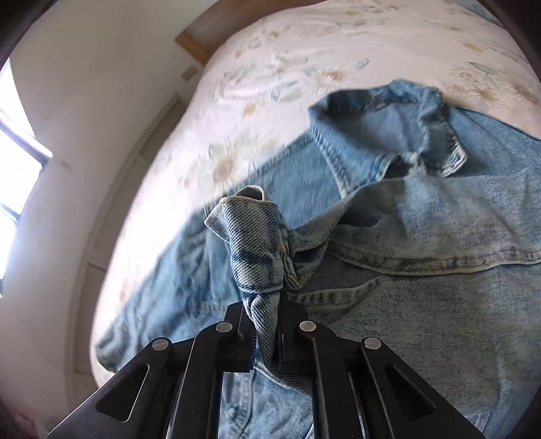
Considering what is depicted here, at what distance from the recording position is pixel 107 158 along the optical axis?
1.016m

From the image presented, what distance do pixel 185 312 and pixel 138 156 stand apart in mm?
1410

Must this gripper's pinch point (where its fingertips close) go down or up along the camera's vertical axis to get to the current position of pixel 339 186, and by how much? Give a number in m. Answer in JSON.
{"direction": "up", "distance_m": 0.079}

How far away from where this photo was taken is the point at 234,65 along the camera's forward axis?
2.365ft

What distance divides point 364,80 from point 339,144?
190 mm

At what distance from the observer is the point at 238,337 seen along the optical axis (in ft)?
0.244

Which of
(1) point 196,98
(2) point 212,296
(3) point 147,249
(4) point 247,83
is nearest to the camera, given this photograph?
(2) point 212,296

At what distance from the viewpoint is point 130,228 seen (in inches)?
23.01

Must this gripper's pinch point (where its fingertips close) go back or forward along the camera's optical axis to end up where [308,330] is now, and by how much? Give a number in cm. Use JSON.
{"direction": "back", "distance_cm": 5.6}

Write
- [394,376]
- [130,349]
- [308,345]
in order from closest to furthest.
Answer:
[394,376] → [308,345] → [130,349]

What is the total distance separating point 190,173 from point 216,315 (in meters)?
0.346

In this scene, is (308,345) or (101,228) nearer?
(308,345)

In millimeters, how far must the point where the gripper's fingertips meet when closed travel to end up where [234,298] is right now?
99

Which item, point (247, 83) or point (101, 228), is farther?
point (101, 228)

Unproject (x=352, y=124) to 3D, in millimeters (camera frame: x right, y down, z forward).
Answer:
(98, -123, 205)

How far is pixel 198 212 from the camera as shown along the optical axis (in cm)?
31.9

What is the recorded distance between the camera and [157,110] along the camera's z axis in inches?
51.87

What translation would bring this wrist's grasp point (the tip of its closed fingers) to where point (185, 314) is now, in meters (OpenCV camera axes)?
(-0.106, 0.072, 0.111)

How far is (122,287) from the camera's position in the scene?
0.440m

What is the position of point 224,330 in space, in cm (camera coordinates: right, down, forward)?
(-1.7, 3.8, 7.3)

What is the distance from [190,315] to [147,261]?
0.229 m

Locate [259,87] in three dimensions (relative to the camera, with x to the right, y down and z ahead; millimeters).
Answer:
(-21, -388, 472)

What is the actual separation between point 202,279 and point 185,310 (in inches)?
1.93

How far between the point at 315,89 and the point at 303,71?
0.134 m

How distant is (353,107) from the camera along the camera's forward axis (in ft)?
0.693

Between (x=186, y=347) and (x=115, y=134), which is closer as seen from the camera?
(x=186, y=347)

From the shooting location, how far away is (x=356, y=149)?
172 millimetres
